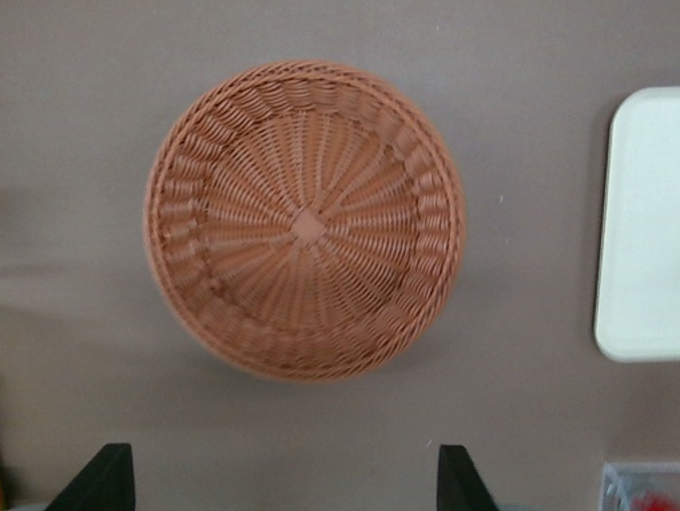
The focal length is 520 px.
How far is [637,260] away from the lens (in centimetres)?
52.7

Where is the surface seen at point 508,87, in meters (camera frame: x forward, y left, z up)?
(0.504, -0.159, 0.158)

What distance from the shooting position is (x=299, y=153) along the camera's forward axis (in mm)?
503

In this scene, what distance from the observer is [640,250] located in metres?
0.526

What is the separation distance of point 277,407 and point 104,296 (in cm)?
22.0

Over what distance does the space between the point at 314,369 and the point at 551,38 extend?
38.2 cm

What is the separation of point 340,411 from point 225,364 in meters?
0.136

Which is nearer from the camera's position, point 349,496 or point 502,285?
point 502,285

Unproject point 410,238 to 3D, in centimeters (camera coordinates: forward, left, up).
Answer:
(51.6, -7.0, 1.6)

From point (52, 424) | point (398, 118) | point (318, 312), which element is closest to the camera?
point (398, 118)

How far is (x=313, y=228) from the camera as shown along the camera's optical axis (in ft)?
1.687

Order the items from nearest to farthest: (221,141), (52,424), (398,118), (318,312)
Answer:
1. (398,118)
2. (221,141)
3. (318,312)
4. (52,424)

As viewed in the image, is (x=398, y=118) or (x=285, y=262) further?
(x=285, y=262)

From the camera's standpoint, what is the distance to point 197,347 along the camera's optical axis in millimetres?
552

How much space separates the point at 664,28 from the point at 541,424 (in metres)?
0.406

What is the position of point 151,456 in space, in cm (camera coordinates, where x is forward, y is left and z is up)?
(57.4, 21.6, -23.0)

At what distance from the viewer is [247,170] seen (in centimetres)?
50.9

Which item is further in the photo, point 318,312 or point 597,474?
point 597,474

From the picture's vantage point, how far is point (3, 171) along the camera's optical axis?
522 mm

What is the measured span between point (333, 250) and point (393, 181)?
89mm

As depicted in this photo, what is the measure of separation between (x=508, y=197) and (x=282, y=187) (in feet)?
0.733

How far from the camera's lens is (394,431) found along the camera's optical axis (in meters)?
0.565

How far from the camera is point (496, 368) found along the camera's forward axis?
0.551m
